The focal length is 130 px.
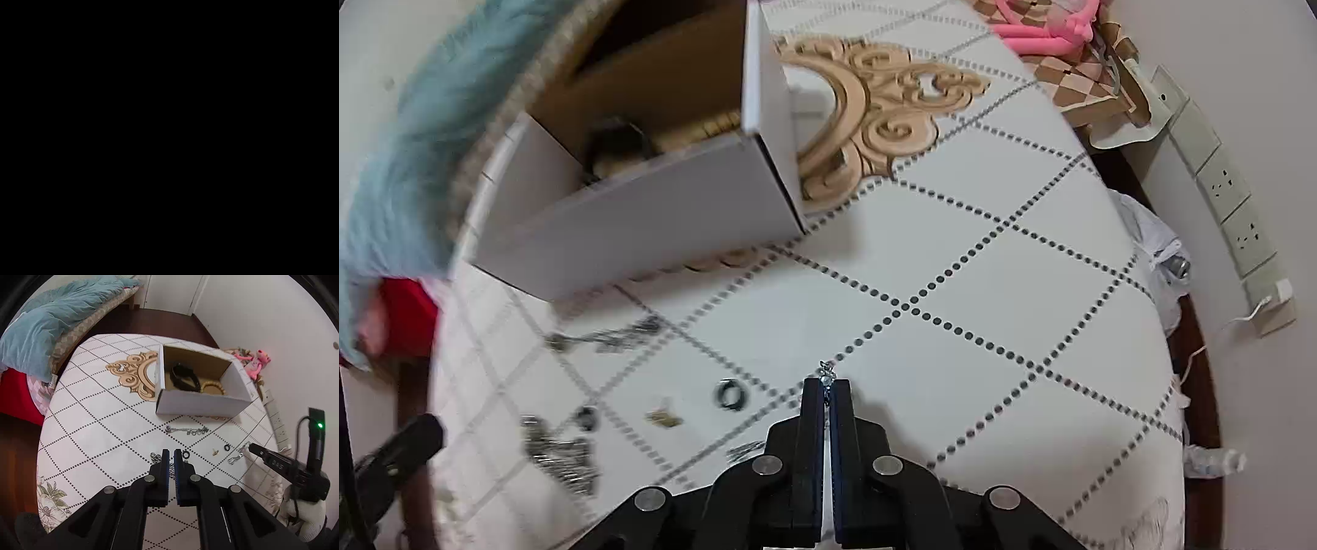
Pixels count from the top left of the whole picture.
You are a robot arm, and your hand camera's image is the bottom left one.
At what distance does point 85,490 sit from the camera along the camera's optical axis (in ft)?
0.464

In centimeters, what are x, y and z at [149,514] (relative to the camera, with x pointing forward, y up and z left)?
(15.1, -14.1, 3.1)

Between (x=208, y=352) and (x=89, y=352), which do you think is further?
(x=208, y=352)

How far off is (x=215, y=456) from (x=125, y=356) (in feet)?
0.993

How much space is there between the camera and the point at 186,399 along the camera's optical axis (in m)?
0.194

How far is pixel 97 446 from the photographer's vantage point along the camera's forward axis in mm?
179

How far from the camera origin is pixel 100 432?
0.623 feet

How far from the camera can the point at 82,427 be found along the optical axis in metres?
0.184

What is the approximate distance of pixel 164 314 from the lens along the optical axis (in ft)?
5.140

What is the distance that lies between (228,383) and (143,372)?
202 mm

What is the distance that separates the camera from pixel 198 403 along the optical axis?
20.7 cm

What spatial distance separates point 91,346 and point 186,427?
1.139 ft

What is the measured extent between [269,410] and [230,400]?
705mm

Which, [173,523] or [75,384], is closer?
[173,523]

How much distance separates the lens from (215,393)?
0.954 feet

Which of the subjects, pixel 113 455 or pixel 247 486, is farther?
pixel 247 486

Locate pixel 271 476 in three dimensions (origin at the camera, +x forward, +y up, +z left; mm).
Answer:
(227, -144, -252)
